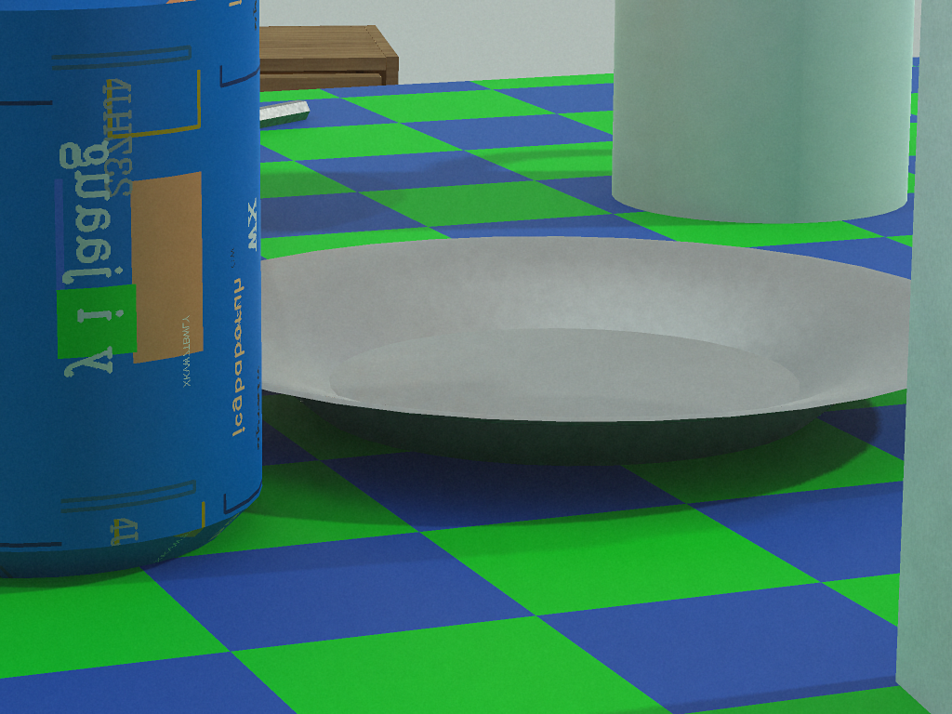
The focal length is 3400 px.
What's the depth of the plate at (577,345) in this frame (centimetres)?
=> Around 66.5cm
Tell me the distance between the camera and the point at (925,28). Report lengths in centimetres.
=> Around 45.6cm
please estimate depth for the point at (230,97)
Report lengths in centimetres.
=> Around 52.2cm
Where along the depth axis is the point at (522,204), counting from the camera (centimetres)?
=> Around 83.1cm
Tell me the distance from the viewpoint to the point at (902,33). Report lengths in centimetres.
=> Around 81.8cm
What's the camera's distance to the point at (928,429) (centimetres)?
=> Around 46.2cm
